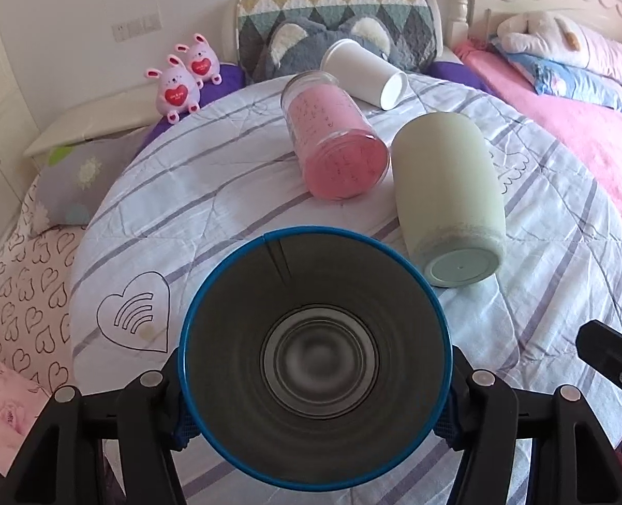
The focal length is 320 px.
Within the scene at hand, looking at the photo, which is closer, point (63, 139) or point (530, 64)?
point (530, 64)

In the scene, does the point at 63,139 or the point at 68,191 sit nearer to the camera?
the point at 68,191

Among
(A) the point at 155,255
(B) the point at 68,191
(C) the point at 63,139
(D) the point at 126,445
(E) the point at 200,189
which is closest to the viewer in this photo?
(D) the point at 126,445

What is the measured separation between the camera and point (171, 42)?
1.027 metres

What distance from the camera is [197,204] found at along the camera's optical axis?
0.848 feet

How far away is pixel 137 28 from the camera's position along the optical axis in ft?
3.137

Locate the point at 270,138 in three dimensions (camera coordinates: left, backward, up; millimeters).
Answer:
(42, -315, 118)

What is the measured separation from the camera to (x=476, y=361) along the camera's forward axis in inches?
6.31

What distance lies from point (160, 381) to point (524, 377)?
185 mm

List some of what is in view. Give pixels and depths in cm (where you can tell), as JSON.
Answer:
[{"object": "pink glass jar", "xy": [335, 136]}, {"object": "pale green cup", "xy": [446, 198], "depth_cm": 16.6}, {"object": "grey plush", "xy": [322, 40]}, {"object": "striped quilt", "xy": [555, 255], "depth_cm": 19.5}, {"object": "blue cup", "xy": [317, 358]}, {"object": "white paper cup", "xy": [364, 74], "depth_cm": 32.0}]

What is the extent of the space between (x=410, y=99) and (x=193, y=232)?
307mm

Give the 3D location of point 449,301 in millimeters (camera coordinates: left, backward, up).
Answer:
(-88, -188, -32)

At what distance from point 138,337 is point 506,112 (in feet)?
1.530

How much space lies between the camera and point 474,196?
0.538 ft

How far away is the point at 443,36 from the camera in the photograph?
93.2 cm

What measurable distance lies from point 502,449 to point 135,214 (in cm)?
29.7

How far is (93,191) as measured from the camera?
83.4 cm

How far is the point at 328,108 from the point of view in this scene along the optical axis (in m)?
0.229
